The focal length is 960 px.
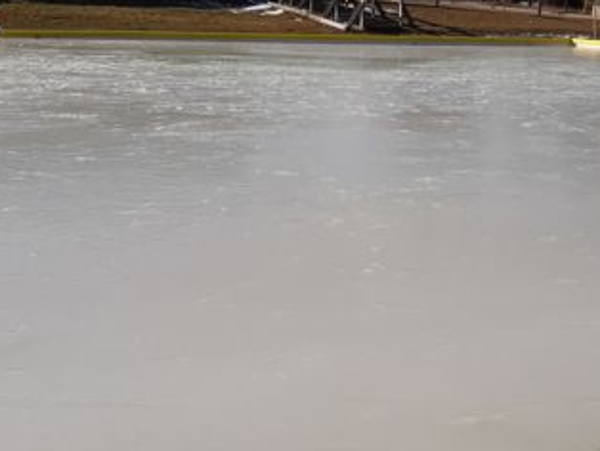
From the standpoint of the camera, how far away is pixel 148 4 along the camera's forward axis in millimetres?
33474

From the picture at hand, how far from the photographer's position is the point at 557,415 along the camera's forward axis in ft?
9.05

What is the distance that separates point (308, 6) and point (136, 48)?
34.9 feet

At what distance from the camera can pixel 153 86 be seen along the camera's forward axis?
39.9 feet

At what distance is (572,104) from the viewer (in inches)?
427

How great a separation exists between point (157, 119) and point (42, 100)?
200 centimetres

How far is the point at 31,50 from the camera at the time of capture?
62.3 feet

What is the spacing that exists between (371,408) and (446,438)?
282 millimetres

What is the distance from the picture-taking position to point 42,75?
534 inches

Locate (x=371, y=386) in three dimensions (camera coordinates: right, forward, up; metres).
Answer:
(0.23, 2.99, -0.50)

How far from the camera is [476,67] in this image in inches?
664

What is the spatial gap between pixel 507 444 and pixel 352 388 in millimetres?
559

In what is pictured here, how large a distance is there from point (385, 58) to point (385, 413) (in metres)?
17.0

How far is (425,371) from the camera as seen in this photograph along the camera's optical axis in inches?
122

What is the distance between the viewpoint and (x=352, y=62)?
17.8m

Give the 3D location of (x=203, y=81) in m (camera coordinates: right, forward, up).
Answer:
(-1.26, 13.19, 1.93)

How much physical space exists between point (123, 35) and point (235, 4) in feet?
36.3

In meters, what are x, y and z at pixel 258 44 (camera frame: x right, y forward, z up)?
(-0.92, 22.86, 4.21)
